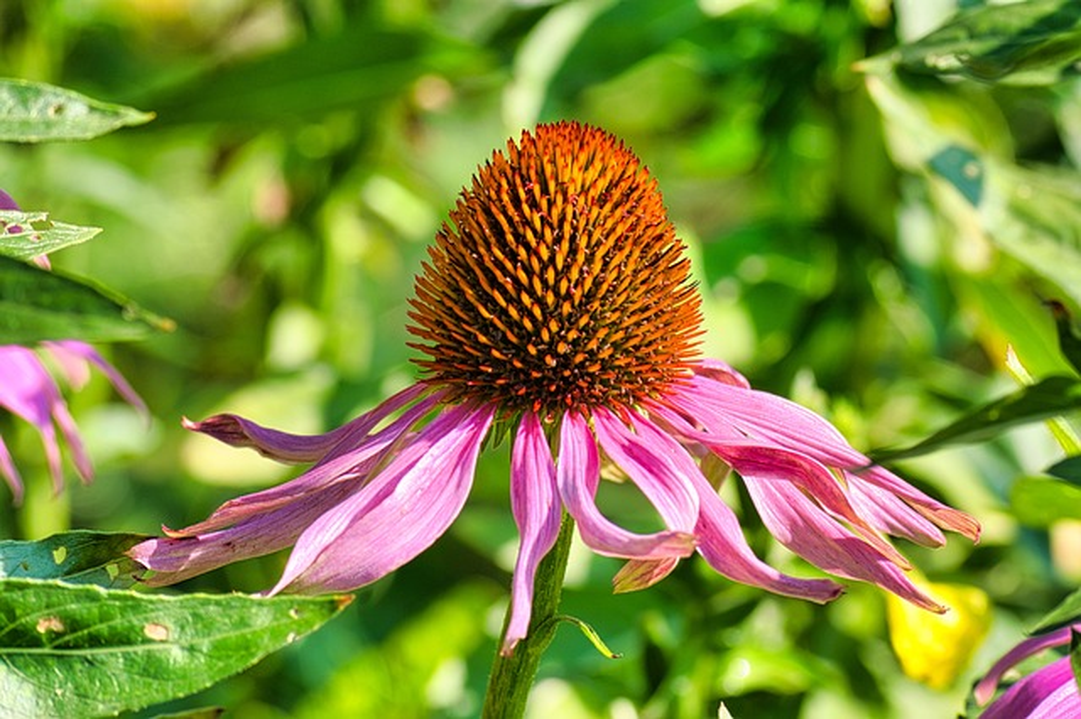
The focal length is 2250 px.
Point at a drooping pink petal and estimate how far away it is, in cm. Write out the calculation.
Pixel: (315, 475)
Opposite edges: (169, 535), (436, 400)
Apparent span = √((436 - 169)² + (535 - 400)²) = 299 px
Real span ≈ 3.5 cm
Distance = focal length × real span / apparent span = 2250 × 3.5 / 299 = 26.3 cm
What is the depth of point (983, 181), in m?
0.349
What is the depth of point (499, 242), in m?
0.293
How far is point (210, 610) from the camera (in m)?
0.229
